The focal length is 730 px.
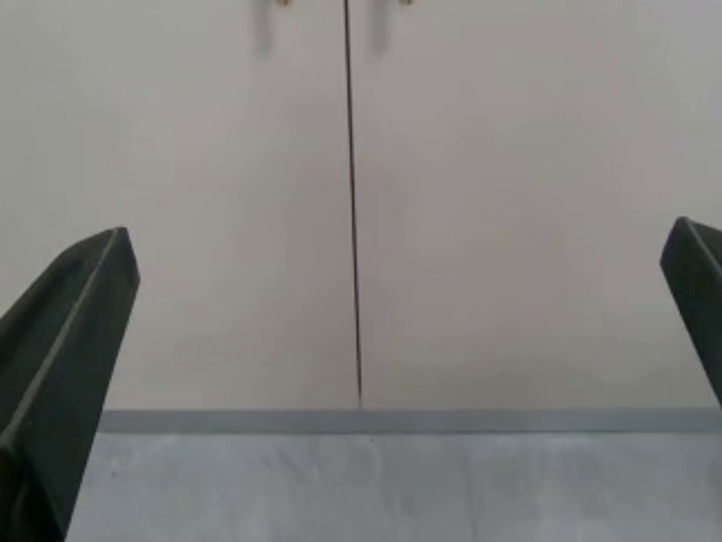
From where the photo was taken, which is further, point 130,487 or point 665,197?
point 130,487

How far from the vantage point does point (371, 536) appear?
2.441 ft

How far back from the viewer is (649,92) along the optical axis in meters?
0.512

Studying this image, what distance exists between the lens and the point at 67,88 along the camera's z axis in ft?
1.676

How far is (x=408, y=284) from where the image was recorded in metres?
0.629

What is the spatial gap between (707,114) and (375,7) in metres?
0.252

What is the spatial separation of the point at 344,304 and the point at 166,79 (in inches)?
9.79

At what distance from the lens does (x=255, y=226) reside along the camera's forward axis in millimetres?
590

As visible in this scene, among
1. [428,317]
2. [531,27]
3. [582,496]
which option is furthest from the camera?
[582,496]

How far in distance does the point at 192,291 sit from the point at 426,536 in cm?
35.6

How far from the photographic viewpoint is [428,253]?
60.7 cm

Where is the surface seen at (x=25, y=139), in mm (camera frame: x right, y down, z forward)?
(-256, -99, 537)

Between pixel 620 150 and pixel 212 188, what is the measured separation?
0.314 meters

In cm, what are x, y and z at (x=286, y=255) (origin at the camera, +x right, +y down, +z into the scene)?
(-6.6, -1.2, 60.9)

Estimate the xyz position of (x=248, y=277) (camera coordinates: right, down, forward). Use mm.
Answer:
(-101, 7, 625)

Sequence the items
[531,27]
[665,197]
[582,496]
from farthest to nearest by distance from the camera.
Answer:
[582,496], [665,197], [531,27]

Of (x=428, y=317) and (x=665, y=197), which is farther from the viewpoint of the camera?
(x=428, y=317)

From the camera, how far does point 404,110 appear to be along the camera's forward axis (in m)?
0.523

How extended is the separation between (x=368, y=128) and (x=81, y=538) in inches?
21.12

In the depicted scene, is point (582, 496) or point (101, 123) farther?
point (582, 496)

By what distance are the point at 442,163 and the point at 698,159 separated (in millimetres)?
193

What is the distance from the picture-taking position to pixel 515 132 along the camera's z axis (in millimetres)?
533

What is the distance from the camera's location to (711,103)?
516 millimetres
